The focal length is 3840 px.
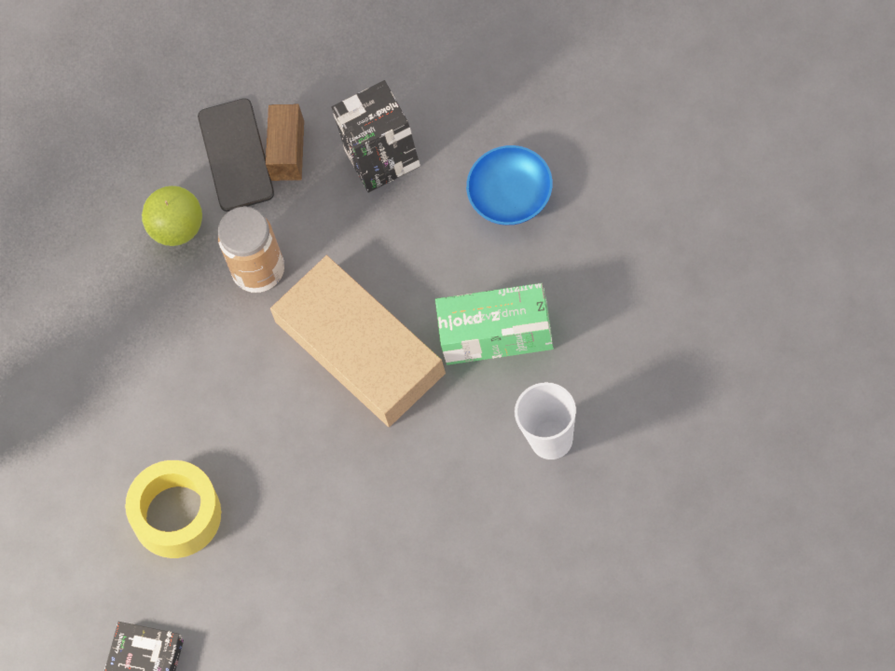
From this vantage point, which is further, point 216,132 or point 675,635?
point 216,132

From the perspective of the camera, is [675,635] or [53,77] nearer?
[675,635]

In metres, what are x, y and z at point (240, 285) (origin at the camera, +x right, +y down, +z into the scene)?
(-0.260, -0.063, 4.835)

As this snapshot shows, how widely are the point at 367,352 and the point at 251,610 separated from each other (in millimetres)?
350

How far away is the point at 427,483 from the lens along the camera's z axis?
186.13 inches

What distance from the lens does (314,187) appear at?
489.2 centimetres

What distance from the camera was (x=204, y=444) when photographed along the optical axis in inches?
188.10

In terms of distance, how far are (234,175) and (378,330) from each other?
307 mm

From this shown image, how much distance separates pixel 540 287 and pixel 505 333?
0.07 metres

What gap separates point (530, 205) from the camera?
4846 millimetres

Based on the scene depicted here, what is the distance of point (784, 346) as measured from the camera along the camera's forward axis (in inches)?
186.83

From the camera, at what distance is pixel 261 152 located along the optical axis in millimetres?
4909

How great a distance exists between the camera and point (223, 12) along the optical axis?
5.00m

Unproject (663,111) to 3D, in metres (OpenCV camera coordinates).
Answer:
(0.274, -0.285, 4.881)

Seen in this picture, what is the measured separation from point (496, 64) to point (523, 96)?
0.190 feet

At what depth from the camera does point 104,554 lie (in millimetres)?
4737

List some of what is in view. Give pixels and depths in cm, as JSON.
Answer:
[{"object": "bowl", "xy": [509, 184], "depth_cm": 486.1}, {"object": "block", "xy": [284, 142], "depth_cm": 486.1}]
